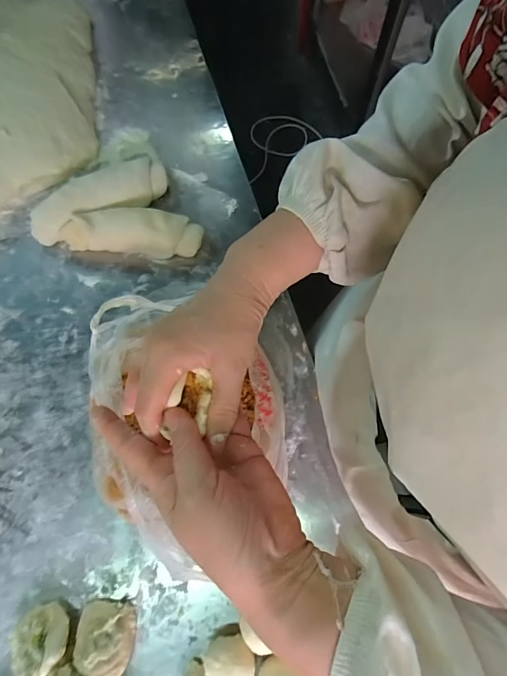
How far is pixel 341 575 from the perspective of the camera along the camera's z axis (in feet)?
0.71

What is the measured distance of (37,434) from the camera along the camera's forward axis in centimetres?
43.3

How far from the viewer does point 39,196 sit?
1.692 feet

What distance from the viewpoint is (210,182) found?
0.52 meters

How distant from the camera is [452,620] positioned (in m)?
0.20

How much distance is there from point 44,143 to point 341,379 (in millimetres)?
480

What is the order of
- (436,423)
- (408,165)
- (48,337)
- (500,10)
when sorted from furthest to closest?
(48,337)
(408,165)
(500,10)
(436,423)

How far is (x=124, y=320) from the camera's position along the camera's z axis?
41.6 centimetres

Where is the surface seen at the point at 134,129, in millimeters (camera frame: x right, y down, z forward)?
(-171, -299, 547)

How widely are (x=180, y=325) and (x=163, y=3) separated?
2.194 feet

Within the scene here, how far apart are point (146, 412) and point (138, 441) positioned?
0.91 inches

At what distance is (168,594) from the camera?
0.39 m

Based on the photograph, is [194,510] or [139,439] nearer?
[194,510]

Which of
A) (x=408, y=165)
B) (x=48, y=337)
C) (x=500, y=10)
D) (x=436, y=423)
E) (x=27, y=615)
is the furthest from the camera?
(x=48, y=337)

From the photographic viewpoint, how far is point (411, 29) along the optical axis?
1.32m

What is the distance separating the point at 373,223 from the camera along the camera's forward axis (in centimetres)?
27.2

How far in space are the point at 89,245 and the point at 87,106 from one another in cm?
23.4

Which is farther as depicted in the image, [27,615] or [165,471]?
[27,615]

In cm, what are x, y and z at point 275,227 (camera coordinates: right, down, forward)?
(1.6, -7.8, 27.1)

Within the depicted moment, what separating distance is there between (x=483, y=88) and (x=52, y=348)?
0.47 m

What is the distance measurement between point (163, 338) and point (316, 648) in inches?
7.49

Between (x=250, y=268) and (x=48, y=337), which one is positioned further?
(x=48, y=337)

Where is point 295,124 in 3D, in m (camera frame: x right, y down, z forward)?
(0.169, -0.855, 1.529)
